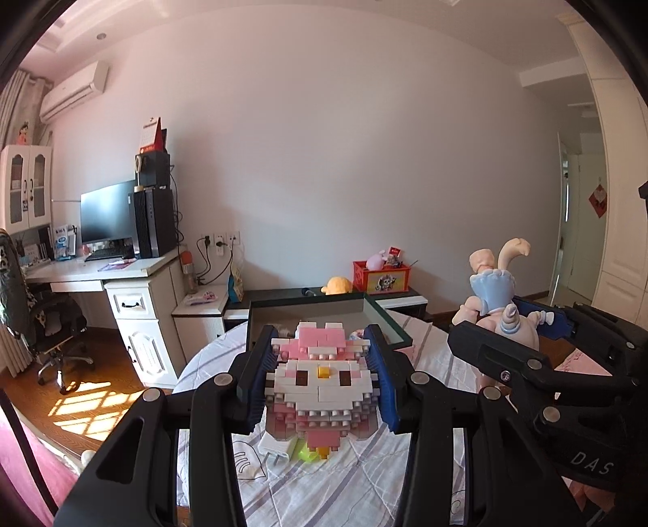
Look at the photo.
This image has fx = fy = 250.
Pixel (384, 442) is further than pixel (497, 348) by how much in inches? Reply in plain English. About 7in.
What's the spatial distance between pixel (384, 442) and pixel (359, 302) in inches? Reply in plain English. Just about 15in.
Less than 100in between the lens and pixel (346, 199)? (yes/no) Yes.
